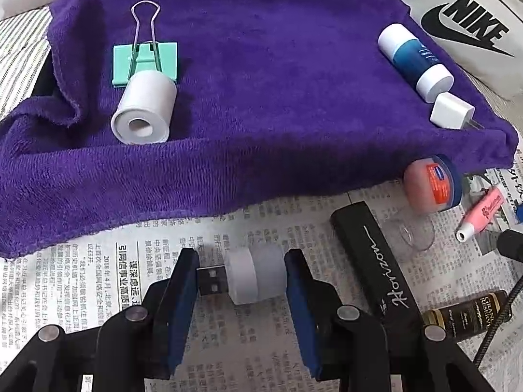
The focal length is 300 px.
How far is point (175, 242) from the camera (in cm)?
13.1
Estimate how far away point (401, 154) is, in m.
0.15
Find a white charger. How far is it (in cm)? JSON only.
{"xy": [450, 112], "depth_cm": 18.0}
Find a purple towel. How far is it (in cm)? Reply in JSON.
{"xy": [270, 116], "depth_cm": 17.4}
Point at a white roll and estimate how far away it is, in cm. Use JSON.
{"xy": [144, 112], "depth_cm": 12.9}
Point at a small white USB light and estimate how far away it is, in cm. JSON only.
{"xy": [255, 273], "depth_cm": 10.7}
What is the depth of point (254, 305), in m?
0.12
